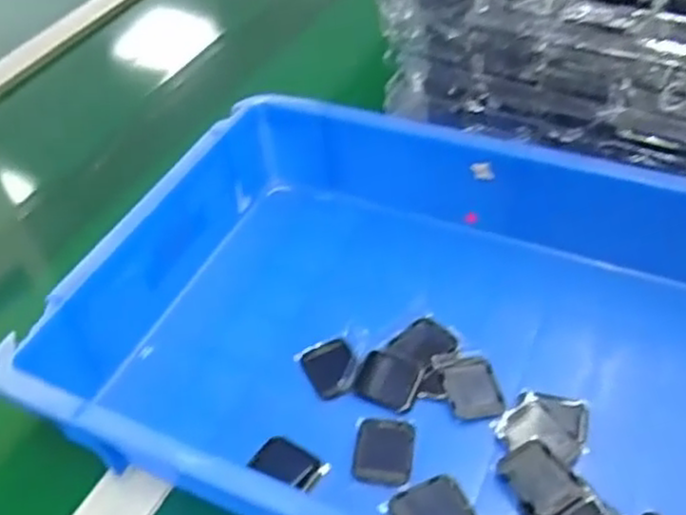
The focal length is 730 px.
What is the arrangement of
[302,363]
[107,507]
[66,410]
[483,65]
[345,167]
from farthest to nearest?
1. [345,167]
2. [483,65]
3. [302,363]
4. [107,507]
5. [66,410]

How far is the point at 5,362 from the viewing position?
0.390 m

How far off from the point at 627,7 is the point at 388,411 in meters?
0.290

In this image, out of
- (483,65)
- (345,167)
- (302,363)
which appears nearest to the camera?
(302,363)

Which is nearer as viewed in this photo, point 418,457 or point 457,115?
point 418,457

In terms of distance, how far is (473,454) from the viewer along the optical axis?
407 millimetres

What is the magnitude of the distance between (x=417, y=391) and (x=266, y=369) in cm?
10.0

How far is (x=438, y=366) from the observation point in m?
0.446

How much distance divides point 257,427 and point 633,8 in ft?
1.128

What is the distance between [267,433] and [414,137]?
23.5cm

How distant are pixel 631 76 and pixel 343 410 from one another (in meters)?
0.280

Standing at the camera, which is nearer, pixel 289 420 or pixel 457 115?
pixel 289 420

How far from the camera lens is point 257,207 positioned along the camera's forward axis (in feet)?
1.864

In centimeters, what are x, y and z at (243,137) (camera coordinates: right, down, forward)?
(-7.5, -9.1, 54.9)

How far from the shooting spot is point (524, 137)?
521 millimetres

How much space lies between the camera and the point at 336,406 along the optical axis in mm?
439

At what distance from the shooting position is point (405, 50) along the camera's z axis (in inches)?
22.01

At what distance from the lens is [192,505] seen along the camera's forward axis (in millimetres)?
403

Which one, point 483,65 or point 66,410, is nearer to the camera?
point 66,410

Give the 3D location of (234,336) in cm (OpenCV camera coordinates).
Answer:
(-7.4, 5.4, 49.2)

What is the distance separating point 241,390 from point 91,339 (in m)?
0.097

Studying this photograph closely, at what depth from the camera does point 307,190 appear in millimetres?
580

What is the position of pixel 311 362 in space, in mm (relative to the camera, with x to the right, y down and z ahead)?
(-20, 67, 464)
